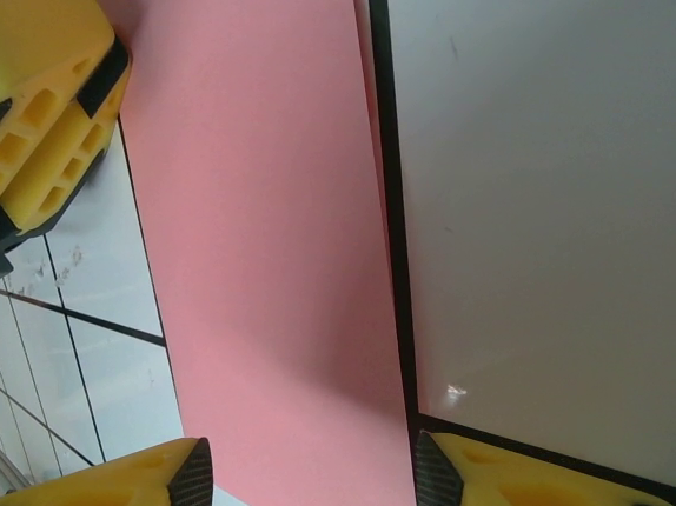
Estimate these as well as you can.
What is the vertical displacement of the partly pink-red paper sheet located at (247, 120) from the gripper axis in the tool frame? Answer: up by 0.059m
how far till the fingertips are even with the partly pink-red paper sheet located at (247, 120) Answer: ~0.047m
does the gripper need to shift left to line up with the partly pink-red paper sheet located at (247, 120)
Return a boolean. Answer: true
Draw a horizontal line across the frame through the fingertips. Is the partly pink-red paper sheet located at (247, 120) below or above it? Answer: above
